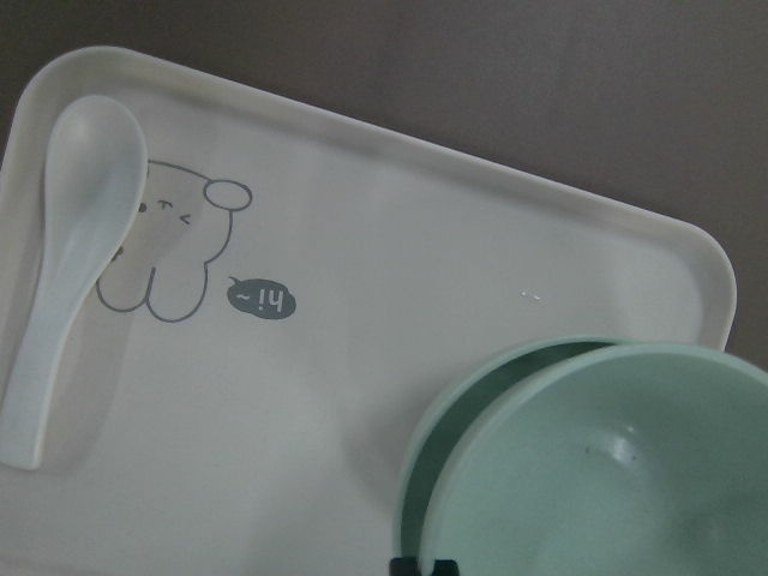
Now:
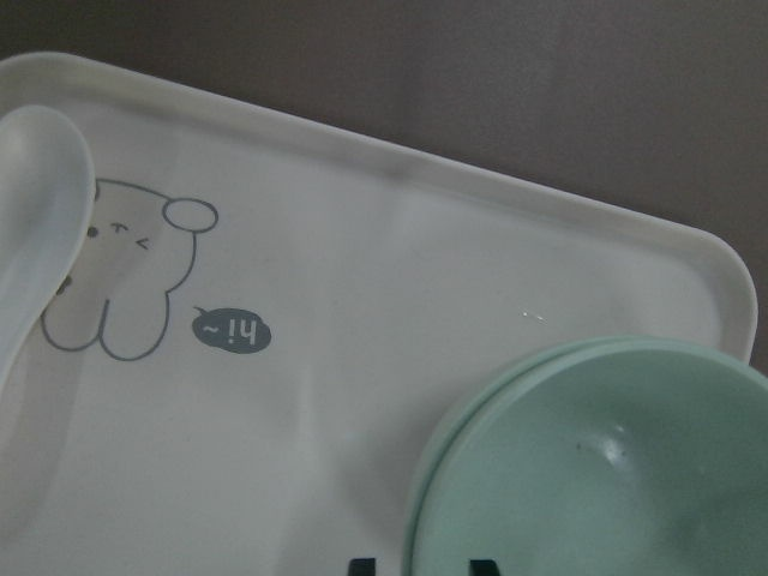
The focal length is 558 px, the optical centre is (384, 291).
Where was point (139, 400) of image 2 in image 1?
[180, 356]
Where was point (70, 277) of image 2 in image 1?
[122, 247]
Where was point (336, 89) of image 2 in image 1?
[360, 84]
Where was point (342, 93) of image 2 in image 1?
[365, 87]
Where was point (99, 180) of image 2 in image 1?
[149, 162]
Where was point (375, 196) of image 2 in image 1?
[391, 182]
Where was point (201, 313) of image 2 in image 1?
[235, 283]
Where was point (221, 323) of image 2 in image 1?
[252, 292]
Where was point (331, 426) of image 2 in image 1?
[346, 386]
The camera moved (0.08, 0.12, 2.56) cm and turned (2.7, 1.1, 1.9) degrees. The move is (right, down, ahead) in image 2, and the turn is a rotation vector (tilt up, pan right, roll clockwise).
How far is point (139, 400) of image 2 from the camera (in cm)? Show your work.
In image 1: (180, 356)
Lens distortion: small
With the camera's turn undone = (180, 356) rotated by (-2.7, -1.1, -1.9) degrees = (169, 390)
Disparity in x = 169 − 139 = 30 px
Pixels from centre = 169 − 384 = -215 px
Depth = (focal length × move right − pixels from centre × move ahead) ÷ disparity = (558 × 0.08 − (-215) × 2.56) ÷ 30 = (44.64 − (-550.4)) ÷ 30 = 595.04 ÷ 30 = 19.8 cm
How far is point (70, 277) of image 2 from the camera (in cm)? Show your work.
In image 1: (122, 247)
Lens distortion: small
With the camera's turn undone = (122, 247) rotated by (-2.7, -1.1, -1.9) degrees = (109, 282)
Disparity in x = 109 − 70 = 39 px
Pixels from centre = 109 − 384 = -275 px
Depth = (focal length × move right − pixels from centre × move ahead) ÷ disparity = (558 × 0.08 − (-275) × 2.56) ÷ 39 = (44.64 − (-704)) ÷ 39 = 748.64 ÷ 39 = 19.2 cm
